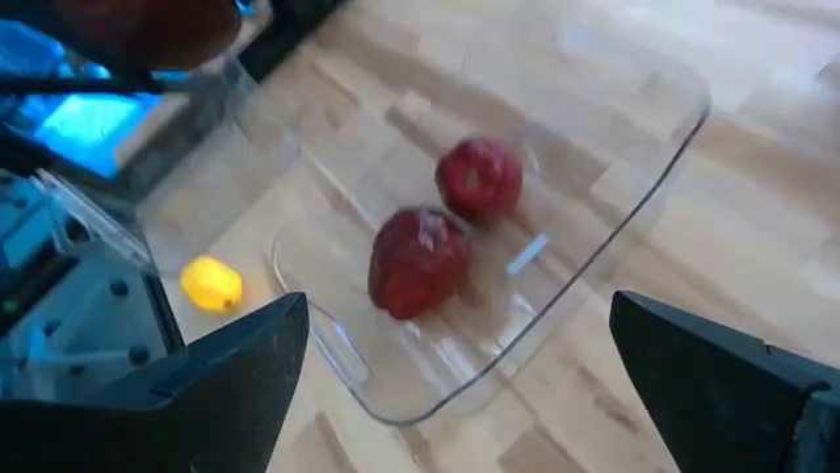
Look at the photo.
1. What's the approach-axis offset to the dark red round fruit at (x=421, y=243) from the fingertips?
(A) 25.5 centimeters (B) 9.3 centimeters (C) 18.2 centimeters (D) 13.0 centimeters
(C)
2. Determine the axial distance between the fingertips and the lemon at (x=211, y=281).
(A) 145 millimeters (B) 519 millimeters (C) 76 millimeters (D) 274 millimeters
(D)
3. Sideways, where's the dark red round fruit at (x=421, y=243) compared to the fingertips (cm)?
1.6 centimeters left
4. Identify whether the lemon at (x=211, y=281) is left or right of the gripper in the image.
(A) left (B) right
(A)
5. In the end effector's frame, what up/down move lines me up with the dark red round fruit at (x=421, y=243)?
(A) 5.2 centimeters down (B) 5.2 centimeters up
(A)
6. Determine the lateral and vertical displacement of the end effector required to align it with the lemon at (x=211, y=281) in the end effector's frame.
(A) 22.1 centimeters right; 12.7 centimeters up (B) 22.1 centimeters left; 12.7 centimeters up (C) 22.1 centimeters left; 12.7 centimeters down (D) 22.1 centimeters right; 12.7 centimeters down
(C)
